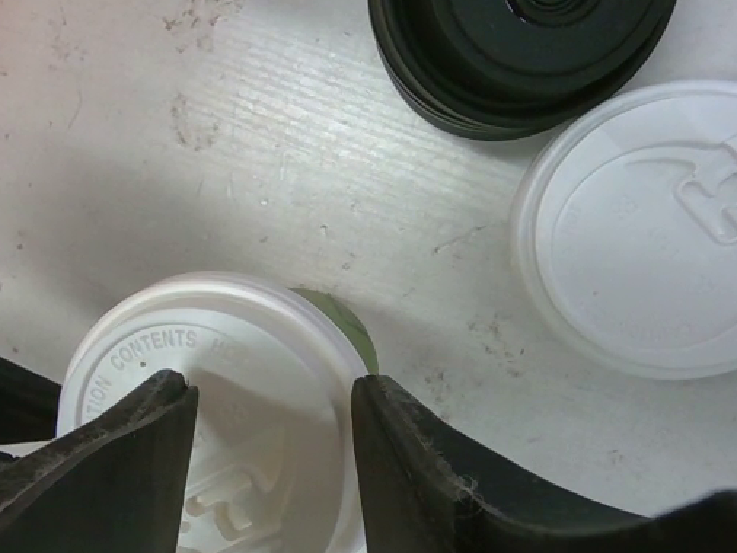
Robot gripper question: is the white lid @ (688, 201) within 21 cm of the fingertips in a straight line? Return a boolean.
Answer: true
Does the black lid @ (516, 40) fall inside a 6 cm radius around the gripper's fingertips? Return a boolean.
Answer: false
